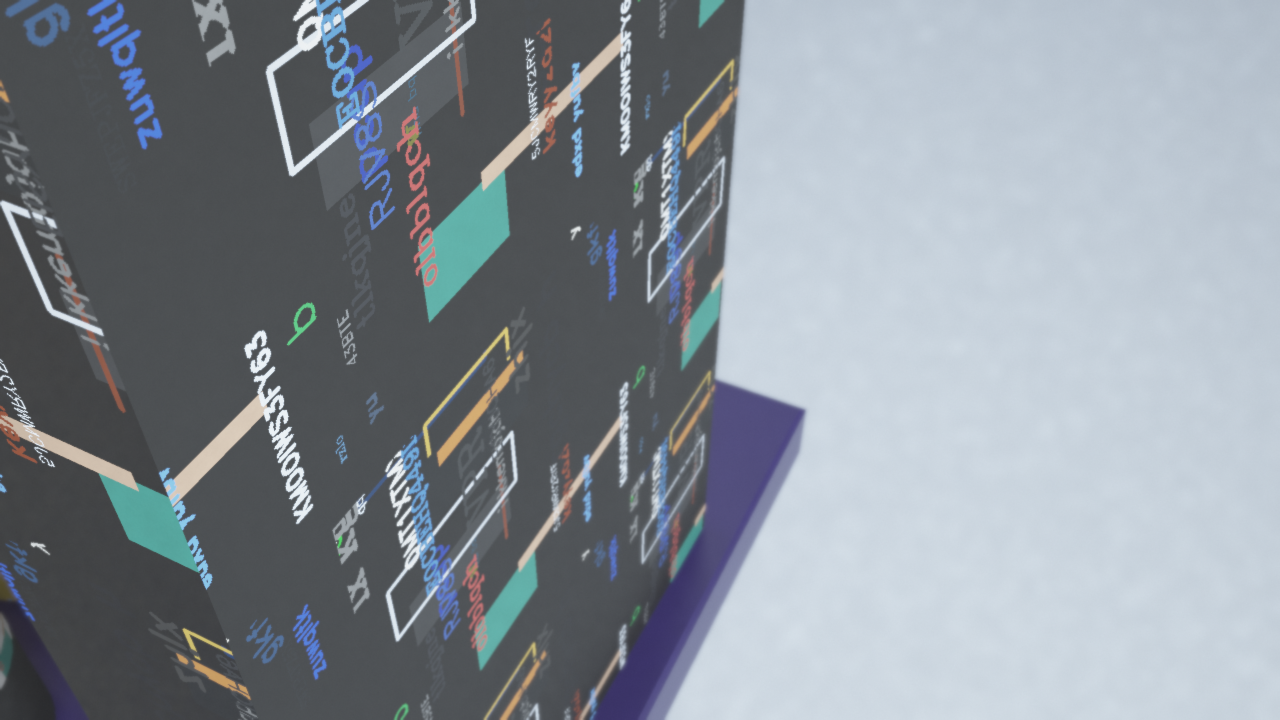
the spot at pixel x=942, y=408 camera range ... 1.68m
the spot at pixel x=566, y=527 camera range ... 0.31m
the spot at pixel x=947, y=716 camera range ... 1.35m
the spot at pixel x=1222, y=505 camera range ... 1.57m
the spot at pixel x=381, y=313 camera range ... 0.19m
